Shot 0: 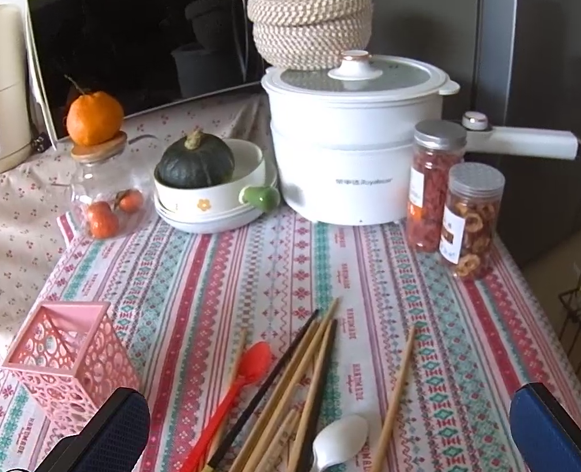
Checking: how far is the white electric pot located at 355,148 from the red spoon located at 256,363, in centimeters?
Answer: Approx. 25.8 cm.
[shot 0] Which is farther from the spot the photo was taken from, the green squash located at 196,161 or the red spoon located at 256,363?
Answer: The green squash.
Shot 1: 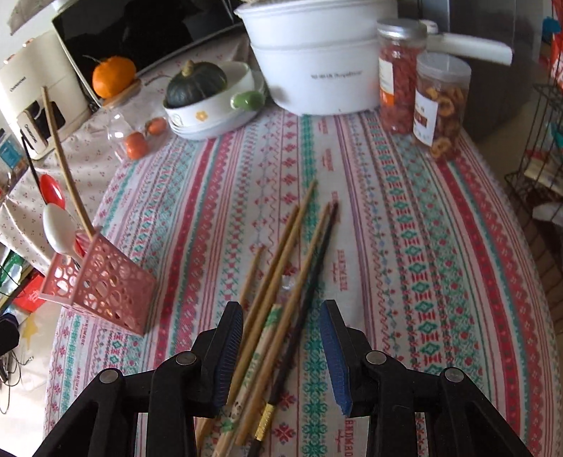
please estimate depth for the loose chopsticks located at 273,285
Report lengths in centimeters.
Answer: Approx. 23.0 cm.
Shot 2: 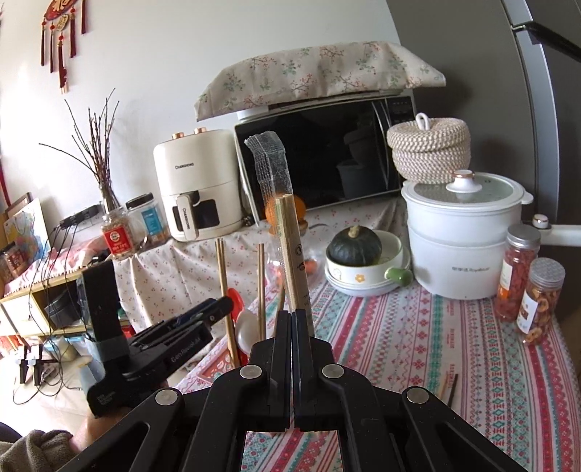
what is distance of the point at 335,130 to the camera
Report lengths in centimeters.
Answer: Approx. 60.0 cm.
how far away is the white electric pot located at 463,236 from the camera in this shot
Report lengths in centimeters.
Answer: Approx. 34.6 cm.
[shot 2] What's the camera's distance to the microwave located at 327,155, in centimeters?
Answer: Approx. 62.6 cm.
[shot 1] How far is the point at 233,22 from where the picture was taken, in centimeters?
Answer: Approx. 45.0 cm.
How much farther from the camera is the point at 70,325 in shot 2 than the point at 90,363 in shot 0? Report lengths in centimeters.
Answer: 49.6 cm.
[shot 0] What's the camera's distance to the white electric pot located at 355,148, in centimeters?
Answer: Approx. 47.2 cm.
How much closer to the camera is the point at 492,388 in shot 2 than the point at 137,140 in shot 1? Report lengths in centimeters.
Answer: 18.4 cm.
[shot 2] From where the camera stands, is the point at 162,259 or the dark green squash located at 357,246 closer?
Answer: The dark green squash located at 357,246.
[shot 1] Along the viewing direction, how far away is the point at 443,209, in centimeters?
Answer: Approx. 23.4 cm.
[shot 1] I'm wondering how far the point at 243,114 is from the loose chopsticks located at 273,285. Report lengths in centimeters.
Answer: Approx. 26.8 cm.
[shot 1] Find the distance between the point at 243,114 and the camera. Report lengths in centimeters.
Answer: Approx. 36.9 cm.
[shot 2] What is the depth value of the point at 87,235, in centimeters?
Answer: Approx. 92.0 cm.
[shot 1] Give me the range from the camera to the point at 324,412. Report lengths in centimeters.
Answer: Approx. 16.1 cm.
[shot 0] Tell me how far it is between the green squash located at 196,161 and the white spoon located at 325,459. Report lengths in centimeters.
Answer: Approx. 38.8 cm.
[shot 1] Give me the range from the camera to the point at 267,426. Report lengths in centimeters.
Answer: Approx. 16.1 cm.
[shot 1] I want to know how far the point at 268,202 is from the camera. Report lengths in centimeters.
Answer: Approx. 29.5 cm.
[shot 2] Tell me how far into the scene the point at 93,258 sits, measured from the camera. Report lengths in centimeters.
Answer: Approx. 76.1 cm.
